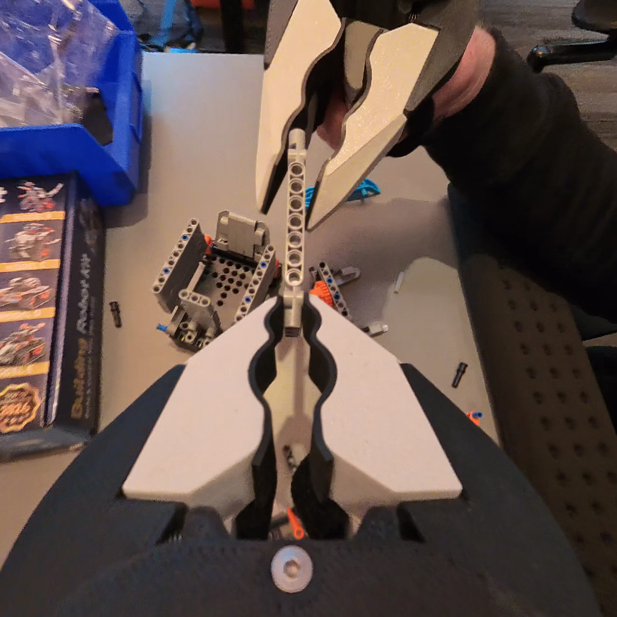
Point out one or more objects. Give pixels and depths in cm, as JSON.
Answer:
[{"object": "grey table", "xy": [197, 113], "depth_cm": 42.4}, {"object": "blue bin", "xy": [22, 148], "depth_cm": 27.4}]

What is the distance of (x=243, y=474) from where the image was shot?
0.07 m

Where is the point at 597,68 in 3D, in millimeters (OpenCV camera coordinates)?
(1367, -1127, 1774)

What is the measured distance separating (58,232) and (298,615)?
1.069 ft

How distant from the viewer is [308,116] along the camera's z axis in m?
0.19

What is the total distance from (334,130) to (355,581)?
9.31 inches

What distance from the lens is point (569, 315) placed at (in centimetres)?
33.5

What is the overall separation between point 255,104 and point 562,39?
2172mm

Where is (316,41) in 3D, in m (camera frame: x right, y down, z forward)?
(0.003, -0.122, 0.167)

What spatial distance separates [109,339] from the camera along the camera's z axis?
30.0 centimetres

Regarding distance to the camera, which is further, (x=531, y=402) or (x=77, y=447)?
(x=531, y=402)

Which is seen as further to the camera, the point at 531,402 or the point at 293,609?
the point at 531,402

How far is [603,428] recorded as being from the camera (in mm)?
291

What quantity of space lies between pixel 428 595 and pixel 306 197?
0.36 m

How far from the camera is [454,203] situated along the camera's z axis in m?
0.38

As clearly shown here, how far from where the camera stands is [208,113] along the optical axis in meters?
0.43

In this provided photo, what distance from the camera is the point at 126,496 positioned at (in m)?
0.06
